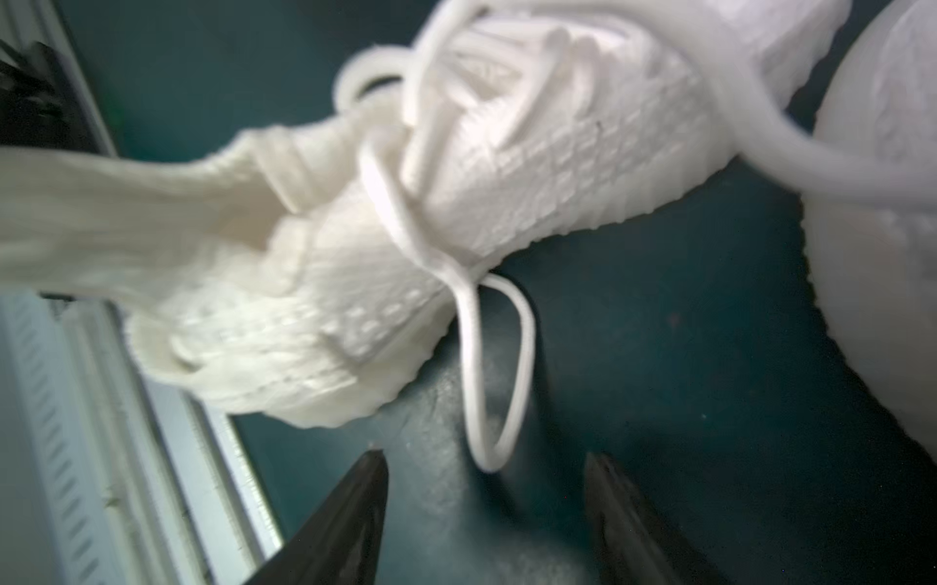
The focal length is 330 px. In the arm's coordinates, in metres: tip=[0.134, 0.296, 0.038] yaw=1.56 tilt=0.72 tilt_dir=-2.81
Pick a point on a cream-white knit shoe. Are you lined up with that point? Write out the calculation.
Cream-white knit shoe: at (548, 125)
Spot straight below the gripper: (493, 455)
Error right in the image ≈ 0.025 m
Error up in the image ≈ 0.081 m
Image right, in the arm's axes = (cos(yaw), sin(yaw)) = (cos(1.56), sin(1.56)) = (0.011, 1.000)
Image up, in the arm's axes = (-sin(yaw), cos(yaw)) = (-1.000, 0.011)
Move = error right × image right + error up × image up = 0.025 × (0.011, 1.000) + 0.081 × (-1.000, 0.011) = (-0.081, 0.026) m
Goal = tip + move = (0.134, 0.296) + (-0.081, 0.026) = (0.053, 0.322) m
Distance to move = √((-0.081)² + 0.026²) = 0.085 m
Lined up (within 0.02 m)? 0.085 ≥ 0.02, so no
